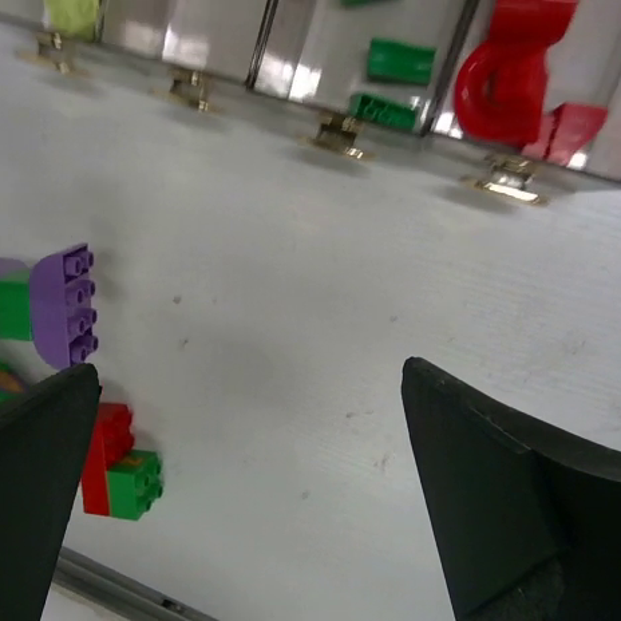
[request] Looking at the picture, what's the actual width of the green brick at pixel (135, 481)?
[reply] roughly 3.5 cm
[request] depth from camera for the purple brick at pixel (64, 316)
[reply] Maybe 25.8 cm.
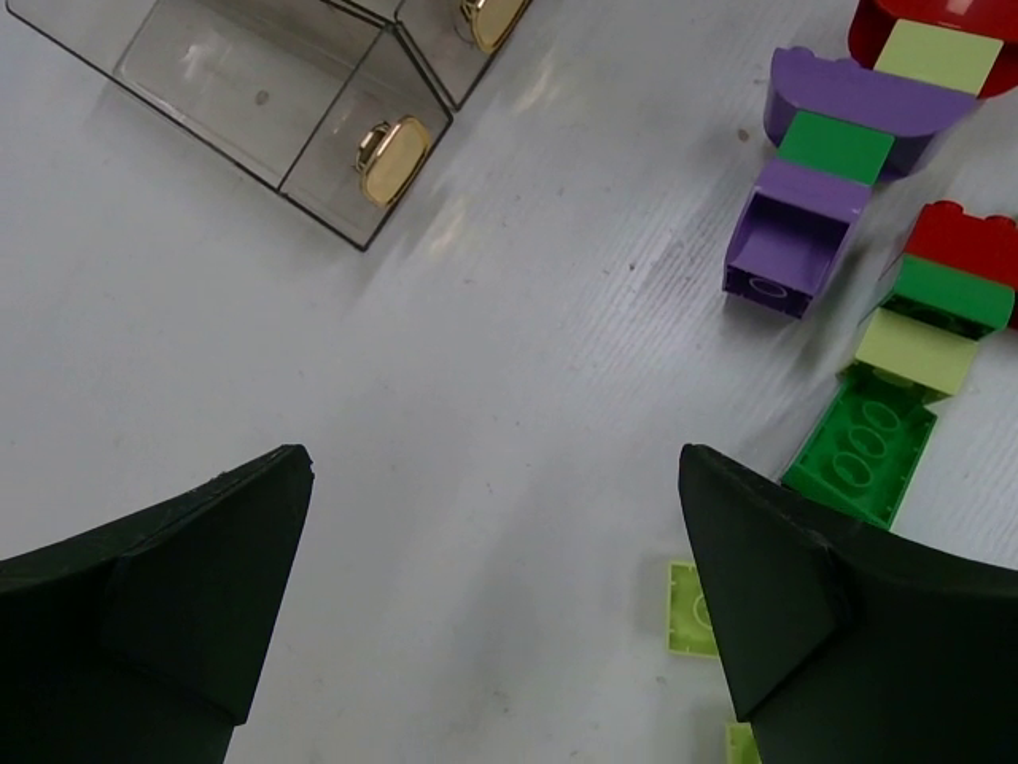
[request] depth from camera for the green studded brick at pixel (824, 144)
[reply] Maybe 20.1 cm.
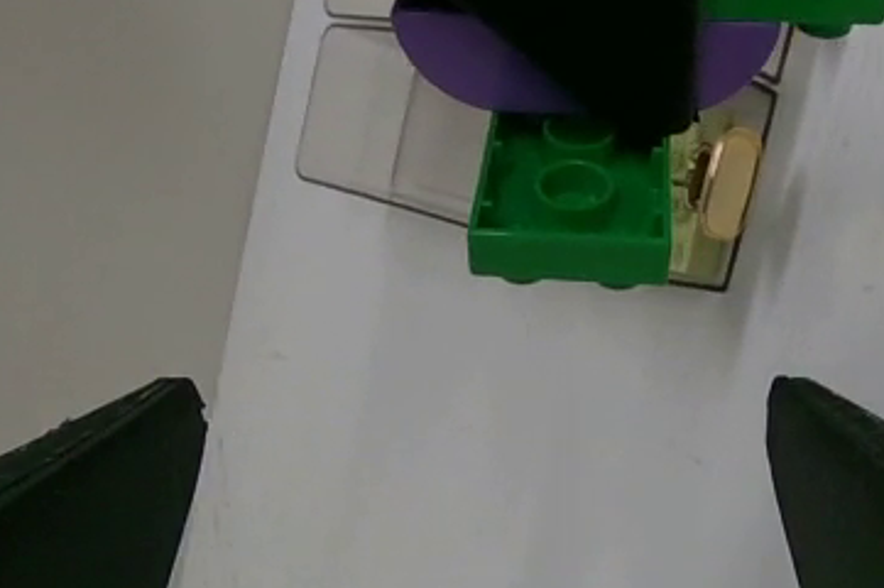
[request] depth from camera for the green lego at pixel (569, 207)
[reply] Maybe 15.4 cm.
